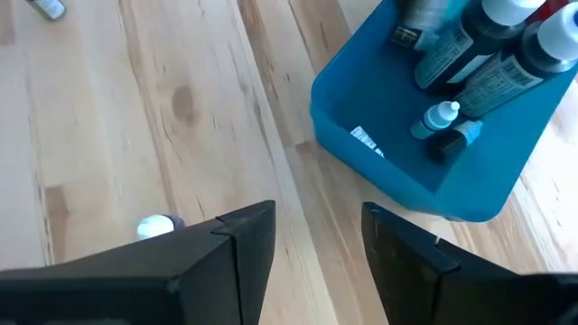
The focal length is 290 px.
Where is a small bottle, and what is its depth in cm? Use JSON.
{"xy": [440, 116], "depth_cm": 19.6}
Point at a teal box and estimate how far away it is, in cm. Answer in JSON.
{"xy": [366, 94], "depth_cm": 24.0}
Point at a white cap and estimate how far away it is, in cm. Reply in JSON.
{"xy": [558, 28], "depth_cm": 15.1}
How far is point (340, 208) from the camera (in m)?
0.218
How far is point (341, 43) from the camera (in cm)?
25.2
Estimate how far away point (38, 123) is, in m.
0.223
